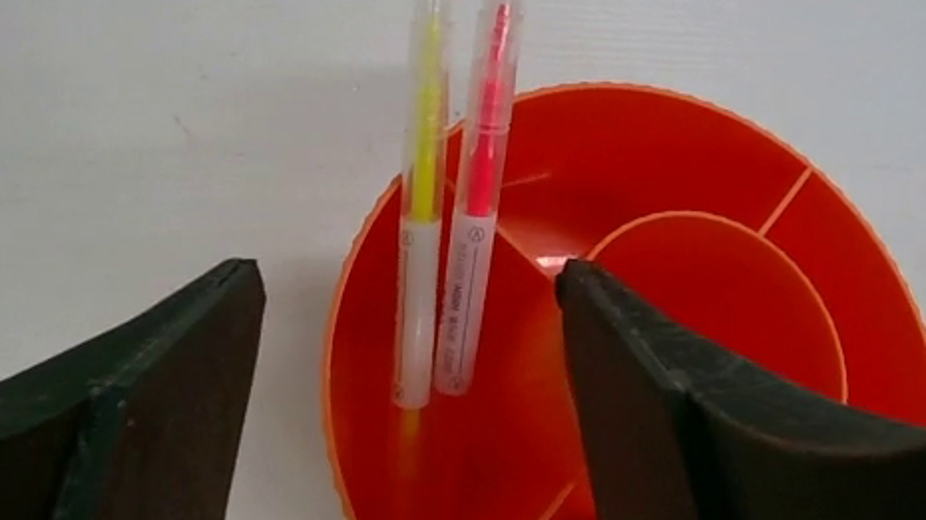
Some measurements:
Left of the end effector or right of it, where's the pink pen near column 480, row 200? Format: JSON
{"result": "right"}

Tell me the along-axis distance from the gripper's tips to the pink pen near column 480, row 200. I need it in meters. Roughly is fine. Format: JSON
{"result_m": 0.02}

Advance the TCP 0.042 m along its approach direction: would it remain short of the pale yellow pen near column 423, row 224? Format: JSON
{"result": false}

